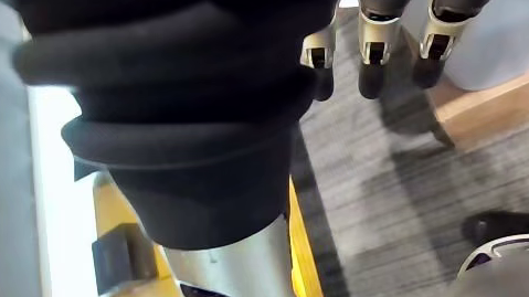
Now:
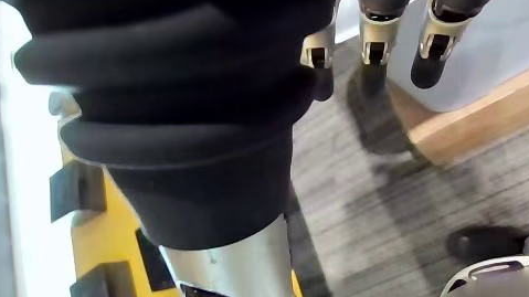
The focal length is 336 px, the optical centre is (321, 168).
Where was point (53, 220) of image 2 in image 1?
[76, 178]
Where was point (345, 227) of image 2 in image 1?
[360, 205]
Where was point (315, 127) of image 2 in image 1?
[336, 102]
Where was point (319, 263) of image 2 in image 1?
[332, 238]
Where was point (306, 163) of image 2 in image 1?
[325, 139]
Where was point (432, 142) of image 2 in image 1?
[458, 122]
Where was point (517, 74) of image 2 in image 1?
out of view
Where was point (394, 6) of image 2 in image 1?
on the gripper
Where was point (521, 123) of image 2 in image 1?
out of view
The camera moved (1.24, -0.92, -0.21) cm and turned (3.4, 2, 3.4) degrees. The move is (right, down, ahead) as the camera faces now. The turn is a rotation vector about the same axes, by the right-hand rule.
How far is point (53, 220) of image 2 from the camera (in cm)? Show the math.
Match in image 1: (76, 178)
Lens distortion: small
Without the rotation = (76, 178) rotated by (-3.4, -2, -3.4) degrees = (58, 214)
Parallax in y = 214 - 220 = -6 px, too small to triangulate
Estimated depth ≈ 63.9 cm
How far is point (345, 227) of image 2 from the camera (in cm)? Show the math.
Match in image 1: (360, 205)
Lens distortion: small
Without the rotation = (360, 205) rotated by (-3.4, -2, -3.4) degrees = (351, 223)
Parallax in x = 351 - 345 = 6 px, too small to triangulate
Estimated depth ≈ 67.3 cm
